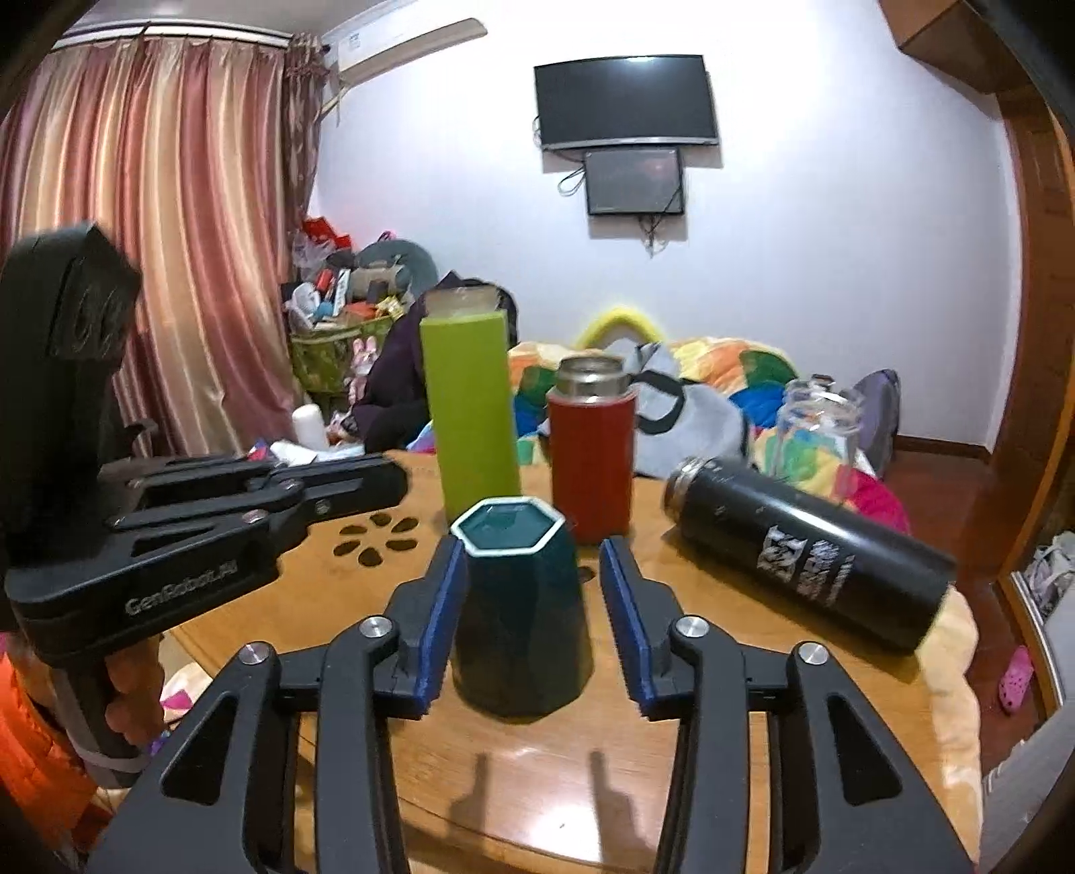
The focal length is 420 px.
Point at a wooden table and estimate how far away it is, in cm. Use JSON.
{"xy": [638, 773], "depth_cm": 13.3}
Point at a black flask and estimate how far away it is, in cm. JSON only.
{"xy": [807, 559], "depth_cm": 19.0}
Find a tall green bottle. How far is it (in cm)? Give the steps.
Position in the image: (471, 421)
Edges: (428, 407), (511, 400)
Size in the image = √((511 - 428)² + (407 - 400)²) = 83 px
Physical size ≈ 6.2 cm
Depth = focal length × physical size / size in the image = 420 × 6.2 / 83 = 31.4 cm
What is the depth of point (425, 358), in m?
0.287
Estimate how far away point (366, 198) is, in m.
1.820
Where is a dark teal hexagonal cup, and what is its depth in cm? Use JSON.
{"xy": [521, 622], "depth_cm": 15.2}
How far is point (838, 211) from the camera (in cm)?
115.0
